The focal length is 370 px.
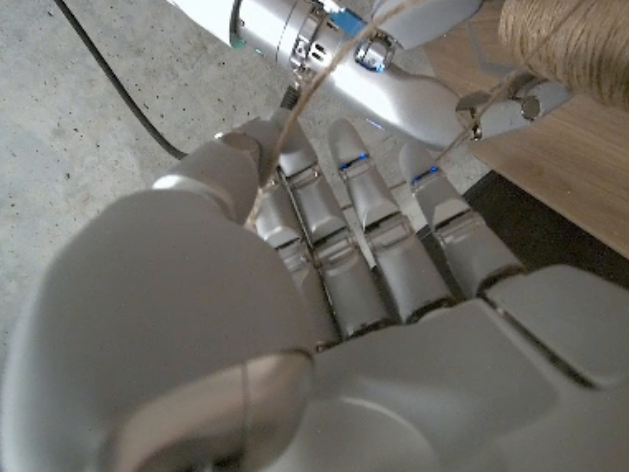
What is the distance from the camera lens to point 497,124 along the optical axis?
252 mm

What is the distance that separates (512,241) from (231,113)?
590 millimetres

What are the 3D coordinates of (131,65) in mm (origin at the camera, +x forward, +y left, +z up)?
(692, 335, 288)

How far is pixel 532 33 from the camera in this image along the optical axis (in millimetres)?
224

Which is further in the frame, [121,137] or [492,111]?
[121,137]

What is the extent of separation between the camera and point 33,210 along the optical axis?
2.563 ft

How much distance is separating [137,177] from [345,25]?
2.171 feet

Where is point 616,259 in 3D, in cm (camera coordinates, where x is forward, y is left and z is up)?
(51.2, -43.3, -3.2)

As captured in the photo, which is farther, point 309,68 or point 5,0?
point 5,0

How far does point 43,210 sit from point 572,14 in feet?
3.01

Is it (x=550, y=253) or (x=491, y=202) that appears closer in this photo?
(x=550, y=253)

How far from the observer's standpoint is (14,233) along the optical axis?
31.27 inches

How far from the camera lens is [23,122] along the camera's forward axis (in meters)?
0.71

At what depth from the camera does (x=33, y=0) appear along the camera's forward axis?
2.067 ft

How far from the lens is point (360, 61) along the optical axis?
249 millimetres

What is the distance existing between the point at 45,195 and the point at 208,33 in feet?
1.48

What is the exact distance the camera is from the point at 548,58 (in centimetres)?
22.0
